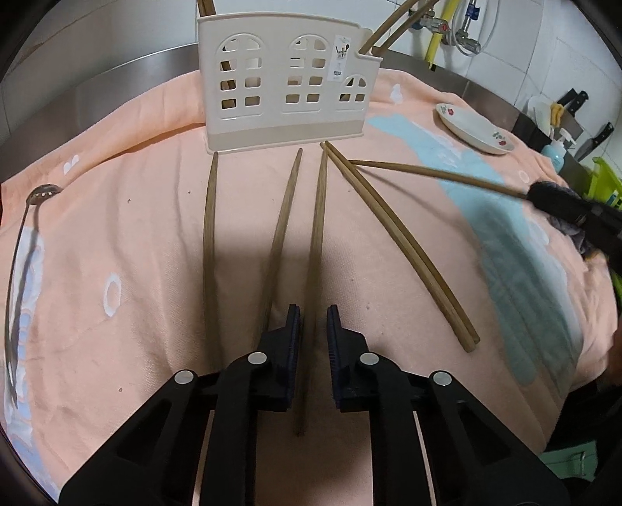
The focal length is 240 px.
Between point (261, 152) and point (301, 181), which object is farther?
point (261, 152)

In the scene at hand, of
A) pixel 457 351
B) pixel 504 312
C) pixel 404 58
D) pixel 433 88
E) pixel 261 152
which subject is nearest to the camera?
pixel 457 351

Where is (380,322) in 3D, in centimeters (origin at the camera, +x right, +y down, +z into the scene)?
(3.9, 4.1, 13.0)

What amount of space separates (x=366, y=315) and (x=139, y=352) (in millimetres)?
132

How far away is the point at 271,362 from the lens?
76 mm

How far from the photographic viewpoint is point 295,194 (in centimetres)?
18.6

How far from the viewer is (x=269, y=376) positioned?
0.234ft

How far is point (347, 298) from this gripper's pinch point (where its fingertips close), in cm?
2.2

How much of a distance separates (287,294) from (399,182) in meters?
0.159

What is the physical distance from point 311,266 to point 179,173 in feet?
0.503

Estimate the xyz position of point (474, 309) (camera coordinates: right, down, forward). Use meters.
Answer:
(0.116, 0.041, 0.141)

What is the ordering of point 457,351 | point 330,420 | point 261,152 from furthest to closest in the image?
point 261,152 > point 457,351 > point 330,420

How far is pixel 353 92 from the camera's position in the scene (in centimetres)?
21.7

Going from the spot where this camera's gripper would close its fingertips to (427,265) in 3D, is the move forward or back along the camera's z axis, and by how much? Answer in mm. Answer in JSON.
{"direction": "forward", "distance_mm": 26}

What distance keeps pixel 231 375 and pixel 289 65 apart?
0.749 ft

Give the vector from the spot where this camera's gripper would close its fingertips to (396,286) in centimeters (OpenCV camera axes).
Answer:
(5.4, -1.3, 1.5)

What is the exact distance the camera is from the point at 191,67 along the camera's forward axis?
200mm

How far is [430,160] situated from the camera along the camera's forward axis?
265mm

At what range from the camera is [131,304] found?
4.41 inches

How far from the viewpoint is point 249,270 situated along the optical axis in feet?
0.460

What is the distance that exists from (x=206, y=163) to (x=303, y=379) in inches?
7.82

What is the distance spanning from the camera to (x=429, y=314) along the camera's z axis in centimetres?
13.6

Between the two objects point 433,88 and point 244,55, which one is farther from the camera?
point 433,88

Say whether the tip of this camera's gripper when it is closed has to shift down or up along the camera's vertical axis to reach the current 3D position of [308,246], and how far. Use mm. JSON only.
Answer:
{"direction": "up", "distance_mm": 38}

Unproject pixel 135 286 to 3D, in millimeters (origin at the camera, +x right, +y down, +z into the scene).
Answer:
(-112, 22, 120)

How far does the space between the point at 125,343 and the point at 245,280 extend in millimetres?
85
